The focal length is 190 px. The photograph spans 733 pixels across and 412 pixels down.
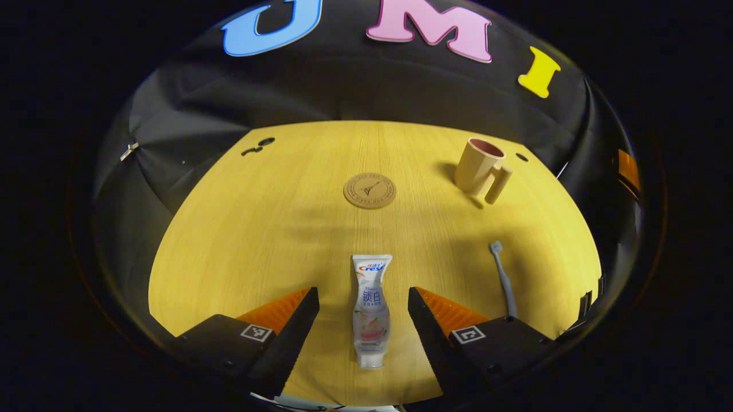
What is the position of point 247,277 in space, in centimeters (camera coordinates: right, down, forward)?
(-15.9, 10.2, 19.3)

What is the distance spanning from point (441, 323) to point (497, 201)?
1.111 ft

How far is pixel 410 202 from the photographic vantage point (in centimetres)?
30.1

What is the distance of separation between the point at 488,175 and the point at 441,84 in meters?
0.370

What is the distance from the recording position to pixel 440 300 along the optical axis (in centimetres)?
11.4

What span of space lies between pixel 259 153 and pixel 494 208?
0.581 metres

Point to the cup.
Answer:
(478, 169)

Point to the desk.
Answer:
(240, 229)

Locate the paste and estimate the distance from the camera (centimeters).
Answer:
[371, 312], 15.7 centimeters

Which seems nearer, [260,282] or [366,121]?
[260,282]

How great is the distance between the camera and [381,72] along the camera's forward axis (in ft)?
1.197

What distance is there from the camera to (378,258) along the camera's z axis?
0.681ft

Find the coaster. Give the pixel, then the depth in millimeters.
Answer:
(370, 190), 316 millimeters

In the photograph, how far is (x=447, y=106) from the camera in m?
0.459

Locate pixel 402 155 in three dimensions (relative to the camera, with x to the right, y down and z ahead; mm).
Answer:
(85, -146, 407)

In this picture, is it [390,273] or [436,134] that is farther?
[436,134]

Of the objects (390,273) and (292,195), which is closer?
(390,273)

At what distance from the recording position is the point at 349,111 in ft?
1.684

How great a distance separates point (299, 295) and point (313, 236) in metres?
0.133

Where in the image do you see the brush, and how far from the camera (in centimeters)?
(503, 274), 19.8 centimeters

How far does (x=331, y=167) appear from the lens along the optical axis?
36.5 cm

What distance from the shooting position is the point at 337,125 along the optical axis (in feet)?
1.761
